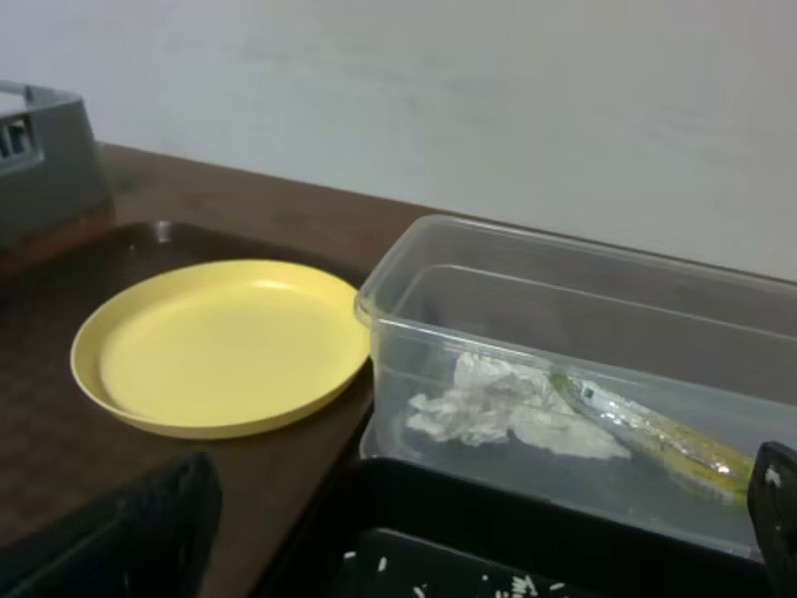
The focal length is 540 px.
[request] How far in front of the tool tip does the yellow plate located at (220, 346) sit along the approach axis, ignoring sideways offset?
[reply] 10 inches
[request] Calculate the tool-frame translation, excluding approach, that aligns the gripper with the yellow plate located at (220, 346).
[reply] left: 7 inches, down: 4 inches
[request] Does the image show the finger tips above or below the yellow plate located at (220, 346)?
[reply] below
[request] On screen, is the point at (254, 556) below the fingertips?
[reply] yes
